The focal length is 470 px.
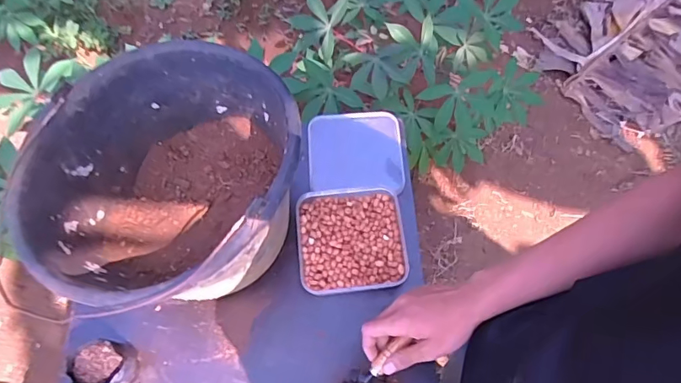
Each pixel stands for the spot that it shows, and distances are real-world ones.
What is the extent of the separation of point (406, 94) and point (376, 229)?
0.575m

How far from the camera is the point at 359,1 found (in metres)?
1.317

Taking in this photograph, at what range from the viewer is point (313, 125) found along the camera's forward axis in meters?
0.767

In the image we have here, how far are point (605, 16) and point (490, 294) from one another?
1.952 m

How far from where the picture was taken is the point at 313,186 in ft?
2.359

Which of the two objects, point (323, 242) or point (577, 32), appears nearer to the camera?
point (323, 242)

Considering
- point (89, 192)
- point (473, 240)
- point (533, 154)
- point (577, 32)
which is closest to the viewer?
point (89, 192)

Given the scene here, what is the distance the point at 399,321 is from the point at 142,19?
1605mm

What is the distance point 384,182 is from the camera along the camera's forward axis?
0.726 metres

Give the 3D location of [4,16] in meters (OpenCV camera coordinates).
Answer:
(-0.984, -0.513, 1.420)

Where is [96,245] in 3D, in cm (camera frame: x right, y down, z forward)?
(-30.7, 6.9, 60.6)

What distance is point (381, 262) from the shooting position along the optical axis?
68.0cm

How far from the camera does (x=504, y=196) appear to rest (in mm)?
1559

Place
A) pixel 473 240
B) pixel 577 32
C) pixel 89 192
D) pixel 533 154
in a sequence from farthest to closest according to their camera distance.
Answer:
pixel 577 32 → pixel 533 154 → pixel 473 240 → pixel 89 192

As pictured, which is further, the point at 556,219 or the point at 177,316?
the point at 556,219

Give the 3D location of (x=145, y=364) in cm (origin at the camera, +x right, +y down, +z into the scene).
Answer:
(-26.2, 23.2, 64.5)

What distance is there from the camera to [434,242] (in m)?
1.474

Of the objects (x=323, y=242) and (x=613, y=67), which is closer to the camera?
(x=323, y=242)

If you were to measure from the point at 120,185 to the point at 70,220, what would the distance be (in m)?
0.113

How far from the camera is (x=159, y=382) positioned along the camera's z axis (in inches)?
25.03

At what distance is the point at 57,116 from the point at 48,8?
50.48 inches

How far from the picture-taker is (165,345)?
654 mm

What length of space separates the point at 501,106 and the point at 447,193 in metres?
0.349
